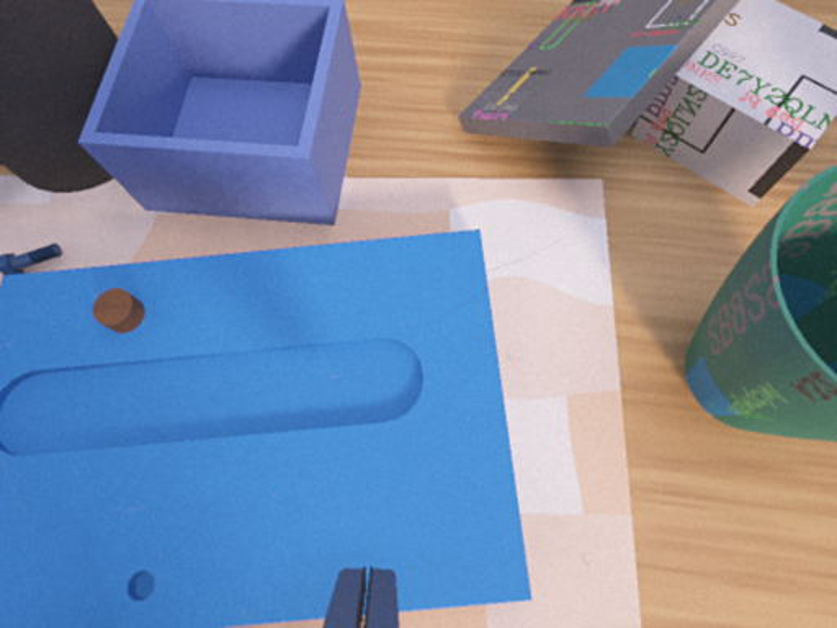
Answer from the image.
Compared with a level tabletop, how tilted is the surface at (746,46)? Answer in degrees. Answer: roughly 0 degrees
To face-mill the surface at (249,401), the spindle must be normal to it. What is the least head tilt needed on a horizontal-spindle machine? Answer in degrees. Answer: roughly 90 degrees
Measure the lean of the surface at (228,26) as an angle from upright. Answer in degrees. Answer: roughly 0 degrees
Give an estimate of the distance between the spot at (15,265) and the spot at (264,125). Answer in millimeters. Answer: roughly 118 mm
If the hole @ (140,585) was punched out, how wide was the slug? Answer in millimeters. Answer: roughly 9 mm
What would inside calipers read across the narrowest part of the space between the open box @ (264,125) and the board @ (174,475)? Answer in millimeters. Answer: roughly 17 mm
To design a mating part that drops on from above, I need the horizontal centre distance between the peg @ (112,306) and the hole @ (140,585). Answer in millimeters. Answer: roughly 93 mm
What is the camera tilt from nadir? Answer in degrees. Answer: roughly 20 degrees
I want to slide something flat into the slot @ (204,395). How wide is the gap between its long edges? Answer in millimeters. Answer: roughly 30 mm
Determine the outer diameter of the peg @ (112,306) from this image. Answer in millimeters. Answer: roughly 14 mm
